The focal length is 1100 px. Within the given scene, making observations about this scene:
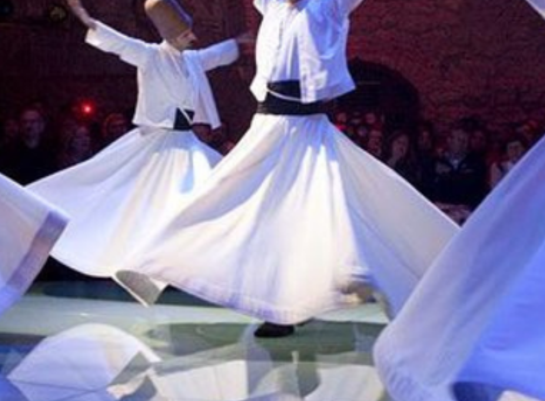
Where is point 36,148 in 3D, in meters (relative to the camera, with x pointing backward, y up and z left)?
(-9.87, 0.47, 2.11)

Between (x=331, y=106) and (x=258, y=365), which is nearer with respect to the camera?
(x=258, y=365)

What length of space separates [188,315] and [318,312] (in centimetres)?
187

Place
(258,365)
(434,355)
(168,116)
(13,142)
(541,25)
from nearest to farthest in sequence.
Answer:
(434,355) → (258,365) → (168,116) → (13,142) → (541,25)

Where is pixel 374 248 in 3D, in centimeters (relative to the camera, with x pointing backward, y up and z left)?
(-532, -23, -49)

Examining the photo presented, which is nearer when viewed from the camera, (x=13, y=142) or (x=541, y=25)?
(x=13, y=142)

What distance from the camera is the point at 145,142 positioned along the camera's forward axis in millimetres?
7865

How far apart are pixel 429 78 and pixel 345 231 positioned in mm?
6974

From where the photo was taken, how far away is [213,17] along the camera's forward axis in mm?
12038

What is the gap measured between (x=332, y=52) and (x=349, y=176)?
70cm

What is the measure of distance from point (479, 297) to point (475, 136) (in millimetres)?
7047

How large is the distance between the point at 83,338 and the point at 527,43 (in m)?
7.59

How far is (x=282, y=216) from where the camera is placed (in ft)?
17.8

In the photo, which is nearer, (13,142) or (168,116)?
(168,116)

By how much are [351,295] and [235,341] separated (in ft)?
2.77

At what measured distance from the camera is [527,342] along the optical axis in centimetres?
309

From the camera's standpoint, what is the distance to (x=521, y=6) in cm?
1186

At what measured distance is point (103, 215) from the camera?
24.8 ft

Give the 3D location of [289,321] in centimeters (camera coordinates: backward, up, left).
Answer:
(-512, -56, -8)

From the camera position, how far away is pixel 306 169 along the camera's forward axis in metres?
5.55

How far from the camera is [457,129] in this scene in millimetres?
10438

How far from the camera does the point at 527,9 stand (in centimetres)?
1190

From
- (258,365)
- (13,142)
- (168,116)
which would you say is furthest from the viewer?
(13,142)
